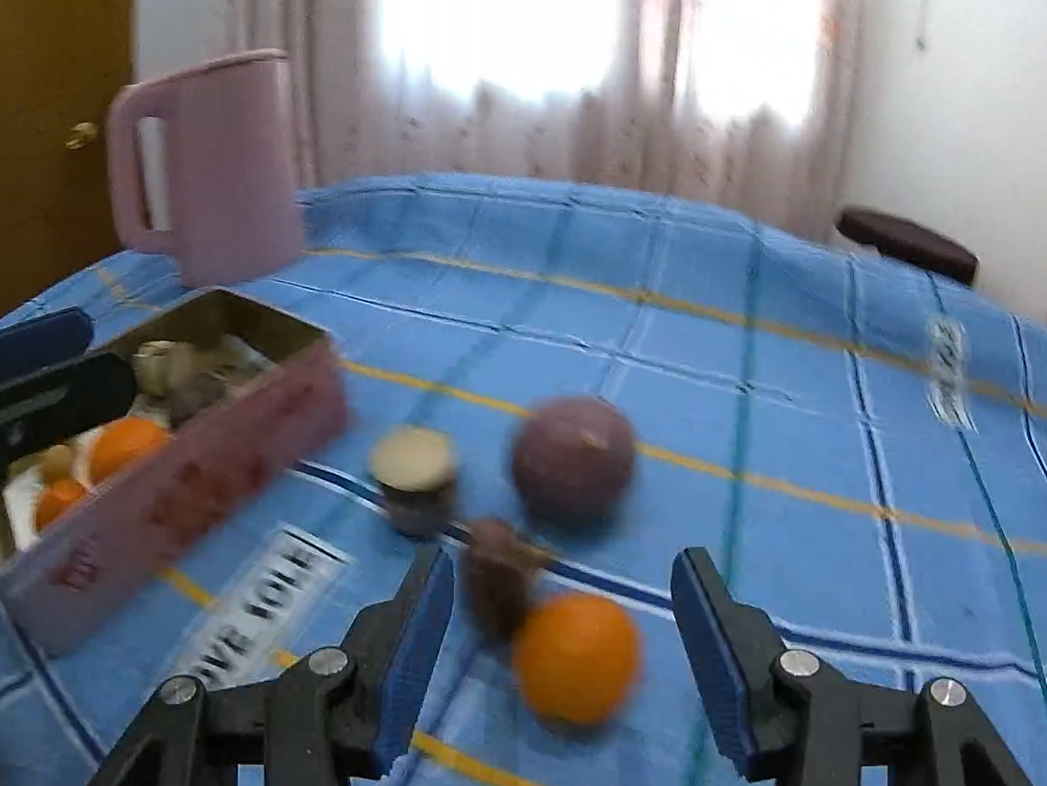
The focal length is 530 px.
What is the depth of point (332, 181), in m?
0.970
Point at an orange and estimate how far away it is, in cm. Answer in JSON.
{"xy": [577, 657], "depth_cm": 13.3}
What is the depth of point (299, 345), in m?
0.254
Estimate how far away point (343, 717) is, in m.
0.064
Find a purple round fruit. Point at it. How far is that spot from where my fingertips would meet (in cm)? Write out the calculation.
Where the fingertips would meet: pixel (563, 567), depth ≈ 12.9 cm
Purple round fruit: pixel (573, 458), depth ≈ 18.0 cm
Ahead = object depth - fingertip depth = 18.0 - 12.9 = 5.1 cm
Right of the fingertips ≈ 0.4 cm
Down from the fingertips ≈ -2.4 cm
Total distance = sqrt(ahead^2 + right^2 + down^2) = sqrt(5.1^2 + 0.4^2 + (-2.4)^2) = 5.7 cm
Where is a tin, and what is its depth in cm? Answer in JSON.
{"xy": [209, 467], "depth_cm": 18.2}
